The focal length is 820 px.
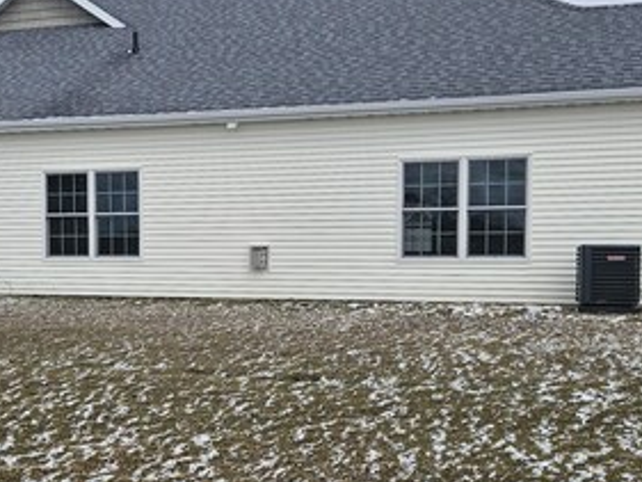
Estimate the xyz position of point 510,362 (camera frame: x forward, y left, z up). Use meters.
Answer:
(8.25, -1.80, -1.18)

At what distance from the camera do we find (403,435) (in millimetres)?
5985

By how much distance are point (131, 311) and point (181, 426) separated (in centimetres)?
606

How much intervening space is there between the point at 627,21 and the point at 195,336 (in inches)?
344

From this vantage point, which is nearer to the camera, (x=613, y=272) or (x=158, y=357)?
(x=158, y=357)

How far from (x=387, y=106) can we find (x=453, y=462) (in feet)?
26.6

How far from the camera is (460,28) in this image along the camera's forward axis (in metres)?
14.4

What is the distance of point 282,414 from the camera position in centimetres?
642

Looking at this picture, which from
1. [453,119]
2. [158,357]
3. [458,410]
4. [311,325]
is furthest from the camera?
[453,119]

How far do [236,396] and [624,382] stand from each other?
340 cm

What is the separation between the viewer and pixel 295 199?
1326 cm

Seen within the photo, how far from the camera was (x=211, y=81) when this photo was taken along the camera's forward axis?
1394 centimetres

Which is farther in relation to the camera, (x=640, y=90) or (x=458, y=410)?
(x=640, y=90)

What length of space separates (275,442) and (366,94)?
820cm

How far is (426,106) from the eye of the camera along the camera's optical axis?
12.7 metres

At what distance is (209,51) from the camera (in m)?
14.9

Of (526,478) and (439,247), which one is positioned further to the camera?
(439,247)

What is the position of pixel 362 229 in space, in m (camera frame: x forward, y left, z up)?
(13.16, -0.60, 0.16)

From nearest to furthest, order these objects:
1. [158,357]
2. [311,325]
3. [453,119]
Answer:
[158,357], [311,325], [453,119]

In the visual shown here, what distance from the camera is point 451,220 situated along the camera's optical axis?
13.0m

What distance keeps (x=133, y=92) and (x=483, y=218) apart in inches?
240

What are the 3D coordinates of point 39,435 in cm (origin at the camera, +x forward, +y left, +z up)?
(577, 206, -143)

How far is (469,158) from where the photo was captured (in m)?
12.9
